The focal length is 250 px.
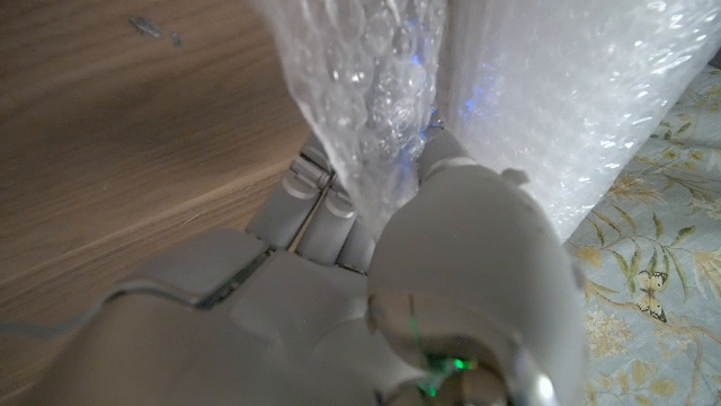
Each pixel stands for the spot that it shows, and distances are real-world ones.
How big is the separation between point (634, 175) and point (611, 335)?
32.2 centimetres

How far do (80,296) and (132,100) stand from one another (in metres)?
0.224

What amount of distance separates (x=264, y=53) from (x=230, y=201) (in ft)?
0.476

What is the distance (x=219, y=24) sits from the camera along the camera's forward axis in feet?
0.525

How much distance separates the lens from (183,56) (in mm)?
163

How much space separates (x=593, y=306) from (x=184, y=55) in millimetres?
652

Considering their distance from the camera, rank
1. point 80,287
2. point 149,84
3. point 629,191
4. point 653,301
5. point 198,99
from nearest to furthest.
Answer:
point 149,84 < point 198,99 < point 80,287 < point 653,301 < point 629,191

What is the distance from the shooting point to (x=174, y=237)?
0.870 feet

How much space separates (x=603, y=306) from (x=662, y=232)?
185 millimetres

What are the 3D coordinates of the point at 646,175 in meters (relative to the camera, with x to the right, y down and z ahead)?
(0.596, -0.071, 0.532)

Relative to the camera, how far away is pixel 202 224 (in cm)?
27.2

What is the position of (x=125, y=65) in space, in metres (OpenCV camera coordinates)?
(-0.146, -0.082, 0.153)

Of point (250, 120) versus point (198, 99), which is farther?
point (250, 120)

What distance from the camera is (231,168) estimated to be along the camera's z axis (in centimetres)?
24.0

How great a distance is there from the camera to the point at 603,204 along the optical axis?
52.3cm

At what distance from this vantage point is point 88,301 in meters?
0.269

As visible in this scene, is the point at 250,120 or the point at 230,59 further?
the point at 250,120

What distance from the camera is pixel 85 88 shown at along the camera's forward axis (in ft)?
0.497

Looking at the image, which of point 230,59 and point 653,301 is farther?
point 653,301

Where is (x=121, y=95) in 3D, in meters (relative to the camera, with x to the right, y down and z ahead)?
(-0.158, -0.070, 0.162)

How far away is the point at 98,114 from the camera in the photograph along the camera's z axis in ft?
0.536

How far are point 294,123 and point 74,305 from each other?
293 millimetres

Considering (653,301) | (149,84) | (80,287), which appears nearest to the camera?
(149,84)
